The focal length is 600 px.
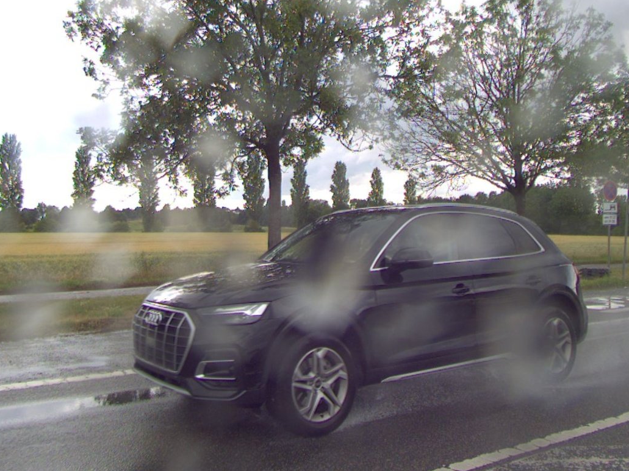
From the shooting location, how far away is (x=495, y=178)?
29563mm

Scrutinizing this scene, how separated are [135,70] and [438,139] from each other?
51.0ft

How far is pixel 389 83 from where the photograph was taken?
2143 centimetres

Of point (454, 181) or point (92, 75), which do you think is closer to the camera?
point (92, 75)

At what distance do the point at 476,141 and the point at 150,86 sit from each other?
47.5ft

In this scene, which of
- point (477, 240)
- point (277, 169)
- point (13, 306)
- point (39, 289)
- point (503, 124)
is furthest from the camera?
point (503, 124)

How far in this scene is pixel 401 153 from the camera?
30.2m

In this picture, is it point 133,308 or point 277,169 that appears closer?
point 133,308

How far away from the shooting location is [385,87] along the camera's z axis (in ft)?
70.3

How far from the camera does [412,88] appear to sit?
2616 centimetres

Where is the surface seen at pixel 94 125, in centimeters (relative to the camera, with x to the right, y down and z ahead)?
(-665, -319, 1742)

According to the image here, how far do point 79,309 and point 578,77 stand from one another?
827 inches

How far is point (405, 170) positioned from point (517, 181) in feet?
19.6

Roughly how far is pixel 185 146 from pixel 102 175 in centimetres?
302

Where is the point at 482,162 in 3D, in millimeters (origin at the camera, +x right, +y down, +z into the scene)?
(7898, -3382, 29835)

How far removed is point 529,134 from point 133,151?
17.7 metres

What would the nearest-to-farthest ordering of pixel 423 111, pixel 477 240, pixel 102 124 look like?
pixel 477 240
pixel 102 124
pixel 423 111

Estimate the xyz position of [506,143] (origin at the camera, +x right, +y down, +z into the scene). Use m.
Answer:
(8.48, -4.00, 28.15)

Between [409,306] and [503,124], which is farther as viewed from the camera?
[503,124]

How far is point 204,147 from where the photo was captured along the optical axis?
1919 cm

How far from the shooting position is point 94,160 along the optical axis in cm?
1639

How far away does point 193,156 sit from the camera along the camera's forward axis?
19.6 meters

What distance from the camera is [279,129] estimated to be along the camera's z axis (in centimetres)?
1990
